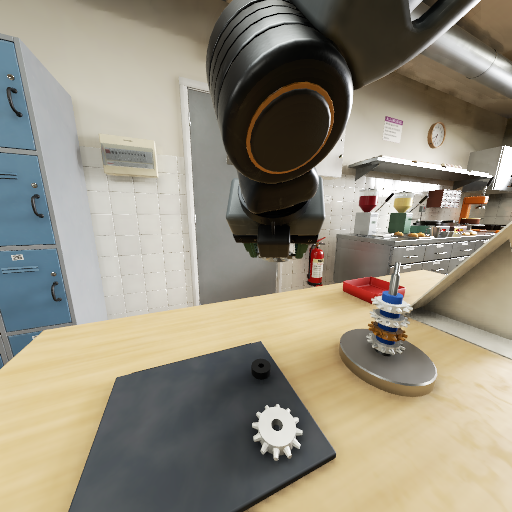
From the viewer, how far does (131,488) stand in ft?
0.58

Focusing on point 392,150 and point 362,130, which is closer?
point 362,130

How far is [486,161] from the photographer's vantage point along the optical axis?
9.026 ft

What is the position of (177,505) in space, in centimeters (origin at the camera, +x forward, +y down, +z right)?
(16.6, 21.2, -6.7)

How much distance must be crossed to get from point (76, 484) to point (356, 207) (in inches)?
102.42

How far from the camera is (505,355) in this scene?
35.6 centimetres

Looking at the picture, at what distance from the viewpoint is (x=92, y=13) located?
1184mm

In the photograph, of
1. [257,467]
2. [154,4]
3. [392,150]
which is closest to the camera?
[257,467]

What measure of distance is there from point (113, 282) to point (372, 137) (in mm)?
2899

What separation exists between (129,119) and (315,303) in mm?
1692

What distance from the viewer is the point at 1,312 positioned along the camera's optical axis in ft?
3.14

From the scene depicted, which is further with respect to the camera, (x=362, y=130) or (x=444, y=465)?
(x=362, y=130)

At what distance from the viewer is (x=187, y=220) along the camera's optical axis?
1.61 m

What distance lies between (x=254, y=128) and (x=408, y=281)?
907mm

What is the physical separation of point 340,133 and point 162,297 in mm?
1813

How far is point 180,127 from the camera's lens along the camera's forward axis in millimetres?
1468

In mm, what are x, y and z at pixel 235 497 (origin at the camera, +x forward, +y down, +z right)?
(171, 212, -18)

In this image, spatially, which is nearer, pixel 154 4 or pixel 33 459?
pixel 33 459

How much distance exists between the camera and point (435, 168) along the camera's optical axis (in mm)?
2145

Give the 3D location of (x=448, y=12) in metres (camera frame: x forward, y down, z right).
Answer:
(0.077, -0.096, 0.076)

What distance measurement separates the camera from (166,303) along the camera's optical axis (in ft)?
5.52

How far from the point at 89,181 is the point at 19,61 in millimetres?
613

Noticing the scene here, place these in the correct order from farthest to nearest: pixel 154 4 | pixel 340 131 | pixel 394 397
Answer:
pixel 154 4, pixel 394 397, pixel 340 131
